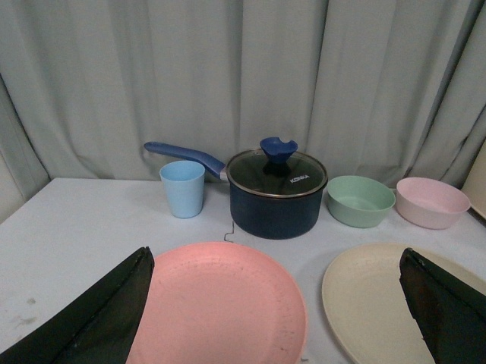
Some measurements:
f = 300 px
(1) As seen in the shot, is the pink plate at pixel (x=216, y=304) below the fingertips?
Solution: yes
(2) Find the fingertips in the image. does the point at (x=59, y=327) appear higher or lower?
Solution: lower
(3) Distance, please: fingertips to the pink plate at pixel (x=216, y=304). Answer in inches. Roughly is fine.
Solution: 12 in
